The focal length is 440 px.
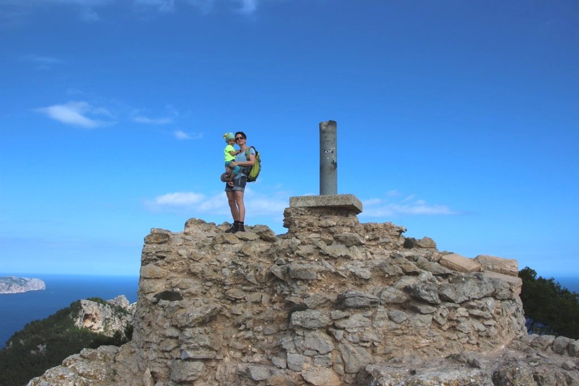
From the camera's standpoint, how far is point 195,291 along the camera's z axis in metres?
8.54

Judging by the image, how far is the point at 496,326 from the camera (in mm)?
7570

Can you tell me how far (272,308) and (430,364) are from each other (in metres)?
2.79

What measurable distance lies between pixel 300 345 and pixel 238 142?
204 inches

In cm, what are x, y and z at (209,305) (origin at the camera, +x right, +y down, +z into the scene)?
(-149, 210, 820)

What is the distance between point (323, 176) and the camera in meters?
10.7

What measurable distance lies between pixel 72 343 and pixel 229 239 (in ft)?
100

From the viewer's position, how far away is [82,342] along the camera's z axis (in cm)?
3362

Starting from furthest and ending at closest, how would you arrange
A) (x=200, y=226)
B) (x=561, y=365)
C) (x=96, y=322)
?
(x=96, y=322) → (x=200, y=226) → (x=561, y=365)

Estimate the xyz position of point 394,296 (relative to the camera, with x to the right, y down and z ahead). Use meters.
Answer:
(1.77, 1.75, 7.42)

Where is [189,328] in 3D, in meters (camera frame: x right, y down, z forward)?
(-1.79, 2.42, 7.88)

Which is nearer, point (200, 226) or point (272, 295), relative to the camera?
point (272, 295)

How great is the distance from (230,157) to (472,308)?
6.05 metres

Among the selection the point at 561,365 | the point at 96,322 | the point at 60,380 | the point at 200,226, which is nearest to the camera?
the point at 561,365

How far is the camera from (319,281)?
7863mm

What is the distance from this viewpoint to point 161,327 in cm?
816

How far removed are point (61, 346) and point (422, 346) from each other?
33908 mm

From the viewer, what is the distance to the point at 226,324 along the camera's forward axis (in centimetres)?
812

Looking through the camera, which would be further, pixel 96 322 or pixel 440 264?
pixel 96 322

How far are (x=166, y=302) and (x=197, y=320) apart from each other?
0.81 m

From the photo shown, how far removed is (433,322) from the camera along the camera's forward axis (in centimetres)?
725

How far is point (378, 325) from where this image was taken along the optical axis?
7.12 m

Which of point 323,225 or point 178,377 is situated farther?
point 323,225
